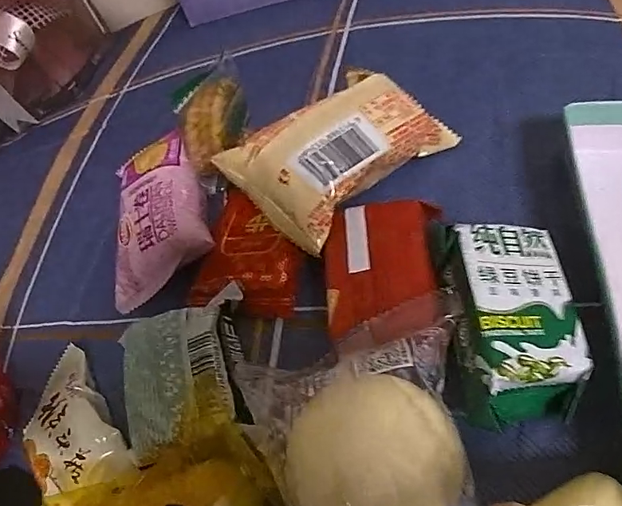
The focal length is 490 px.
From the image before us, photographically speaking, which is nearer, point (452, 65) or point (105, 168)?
point (452, 65)

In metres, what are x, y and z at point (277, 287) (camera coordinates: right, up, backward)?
(-0.015, -0.015, -0.212)

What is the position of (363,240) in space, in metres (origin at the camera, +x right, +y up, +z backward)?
(0.021, 0.005, -0.196)

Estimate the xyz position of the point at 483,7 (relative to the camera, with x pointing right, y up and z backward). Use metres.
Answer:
(0.114, 0.185, -0.309)

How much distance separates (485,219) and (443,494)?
125 mm

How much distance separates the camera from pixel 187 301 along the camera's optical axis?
0.774ft

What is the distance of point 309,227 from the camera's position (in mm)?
199

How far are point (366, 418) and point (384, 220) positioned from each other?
0.08m

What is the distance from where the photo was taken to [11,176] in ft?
1.38

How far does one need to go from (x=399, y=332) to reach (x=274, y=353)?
0.226ft

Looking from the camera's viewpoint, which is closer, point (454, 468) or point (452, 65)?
point (454, 468)

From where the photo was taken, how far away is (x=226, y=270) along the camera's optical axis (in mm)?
225

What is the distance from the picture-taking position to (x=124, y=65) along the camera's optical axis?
0.45m

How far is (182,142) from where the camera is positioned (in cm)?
26.5

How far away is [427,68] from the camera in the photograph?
28.4 cm

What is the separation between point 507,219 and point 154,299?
0.592ft

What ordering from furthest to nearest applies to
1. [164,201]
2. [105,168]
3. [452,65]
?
[105,168], [452,65], [164,201]

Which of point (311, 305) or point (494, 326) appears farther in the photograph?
point (311, 305)

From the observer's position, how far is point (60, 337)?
0.880 feet

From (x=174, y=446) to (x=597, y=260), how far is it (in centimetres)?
17.7

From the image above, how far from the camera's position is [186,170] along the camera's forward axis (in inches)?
10.02

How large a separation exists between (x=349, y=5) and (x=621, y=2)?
0.678ft

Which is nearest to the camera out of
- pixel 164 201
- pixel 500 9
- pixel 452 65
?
pixel 164 201
